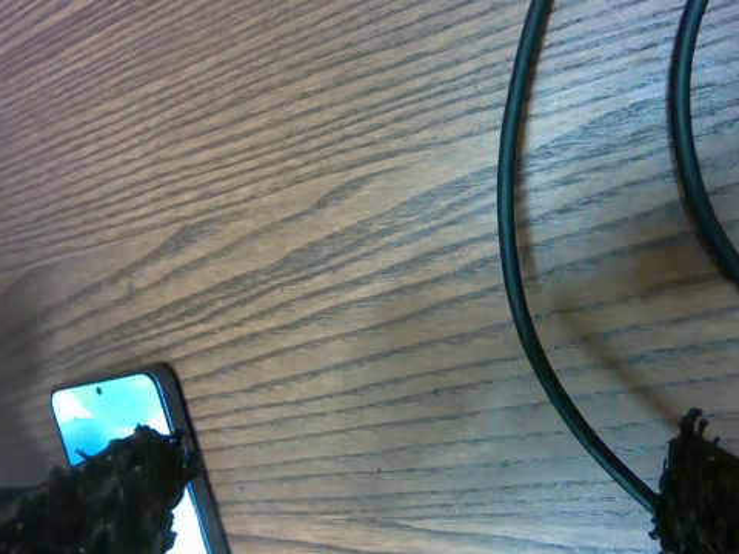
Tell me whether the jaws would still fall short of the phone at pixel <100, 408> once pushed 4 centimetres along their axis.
Yes.
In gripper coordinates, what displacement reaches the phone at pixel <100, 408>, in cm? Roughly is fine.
14 centimetres to the left, 7 centimetres down, 10 centimetres forward.
